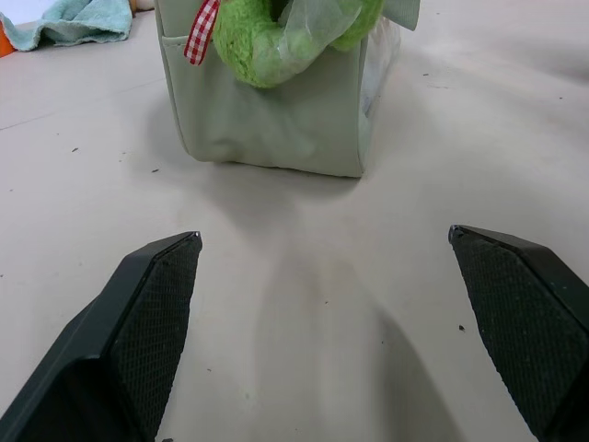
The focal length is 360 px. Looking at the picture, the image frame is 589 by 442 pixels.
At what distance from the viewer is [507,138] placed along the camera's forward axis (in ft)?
0.677

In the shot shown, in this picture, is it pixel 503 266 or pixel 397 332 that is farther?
pixel 397 332

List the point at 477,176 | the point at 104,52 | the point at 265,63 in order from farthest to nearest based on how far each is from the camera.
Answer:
the point at 104,52 → the point at 477,176 → the point at 265,63

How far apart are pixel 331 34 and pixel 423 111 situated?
138 millimetres

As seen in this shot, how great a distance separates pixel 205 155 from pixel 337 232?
86 mm

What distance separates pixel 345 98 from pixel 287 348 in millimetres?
102

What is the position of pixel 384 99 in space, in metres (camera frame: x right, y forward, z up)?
(0.062, 0.254, 0.084)

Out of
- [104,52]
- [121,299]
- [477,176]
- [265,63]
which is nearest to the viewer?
[121,299]

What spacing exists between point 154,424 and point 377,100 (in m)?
0.236

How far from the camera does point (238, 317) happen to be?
0.129m

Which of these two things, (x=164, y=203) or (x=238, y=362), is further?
(x=164, y=203)

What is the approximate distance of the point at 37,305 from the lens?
0.140 meters

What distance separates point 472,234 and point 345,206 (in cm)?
8.3

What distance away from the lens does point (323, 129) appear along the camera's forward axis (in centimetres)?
16.7

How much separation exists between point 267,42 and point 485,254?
10.1 centimetres

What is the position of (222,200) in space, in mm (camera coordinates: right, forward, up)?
(-37, 184, 10)

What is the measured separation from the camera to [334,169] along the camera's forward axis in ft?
0.602

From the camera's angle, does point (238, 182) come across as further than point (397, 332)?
Yes

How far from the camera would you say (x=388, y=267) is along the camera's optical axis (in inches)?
5.60

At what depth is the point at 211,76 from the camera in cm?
16.6

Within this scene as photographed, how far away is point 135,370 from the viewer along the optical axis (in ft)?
0.205

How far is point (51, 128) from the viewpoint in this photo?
0.866ft

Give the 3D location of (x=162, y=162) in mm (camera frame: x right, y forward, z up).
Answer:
(-79, 218, 35)
